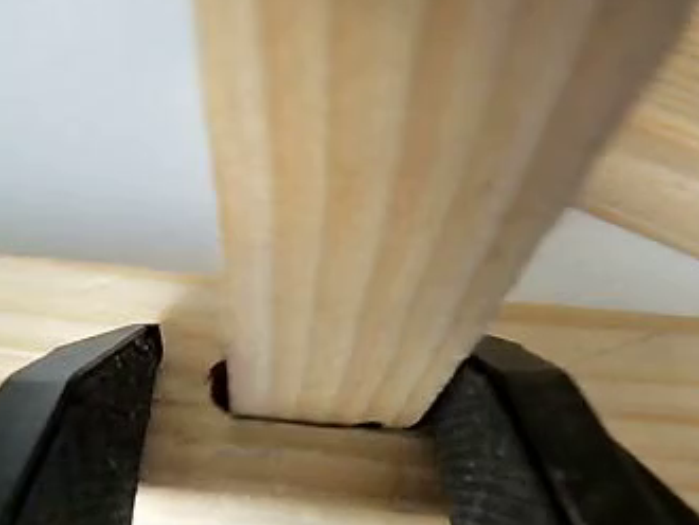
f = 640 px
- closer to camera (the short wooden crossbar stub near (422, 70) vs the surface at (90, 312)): short wooden crossbar stub near (422, 70)
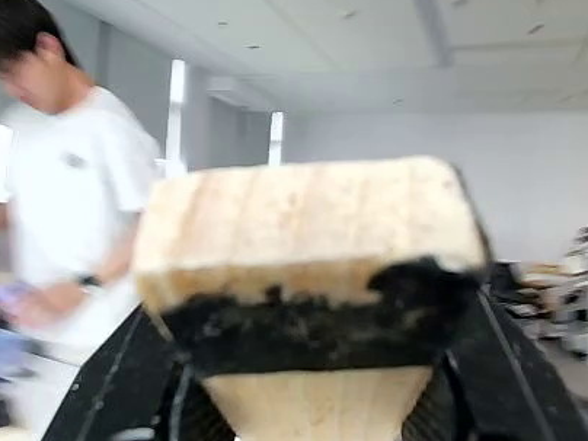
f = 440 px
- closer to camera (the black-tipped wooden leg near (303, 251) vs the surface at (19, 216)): black-tipped wooden leg near (303, 251)
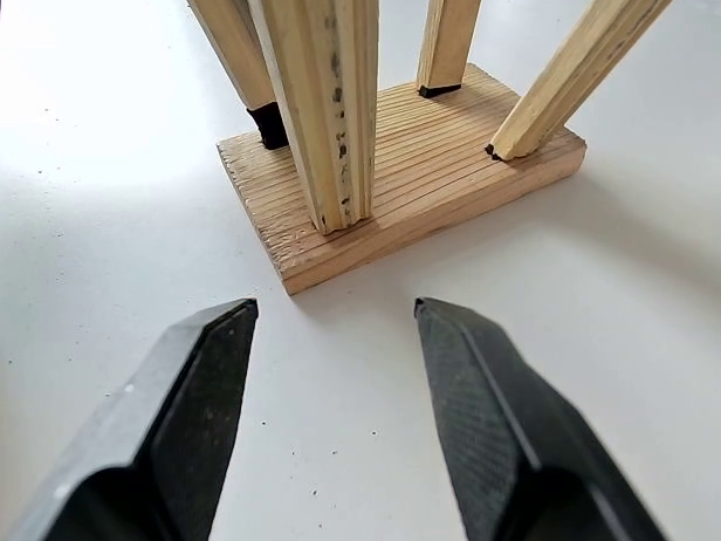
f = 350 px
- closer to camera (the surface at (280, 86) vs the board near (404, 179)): surface at (280, 86)
